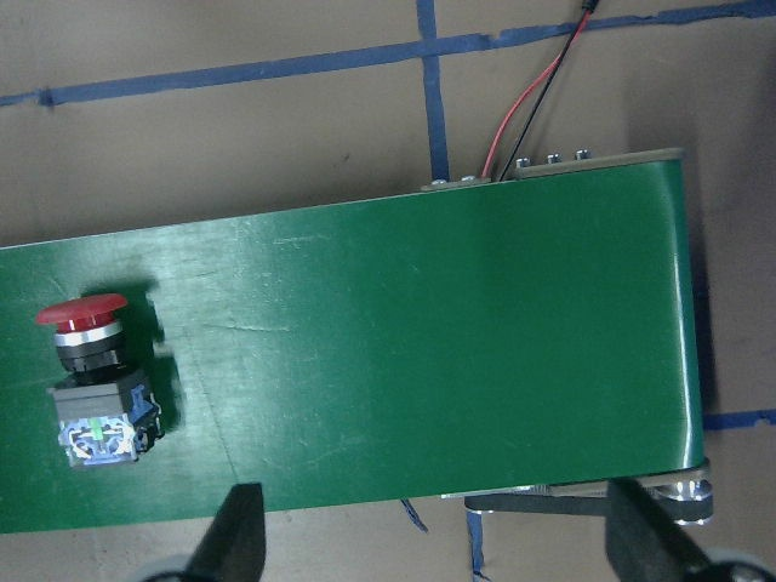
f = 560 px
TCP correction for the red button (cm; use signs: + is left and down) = [15.5, -3.6]
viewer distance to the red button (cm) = 26.7
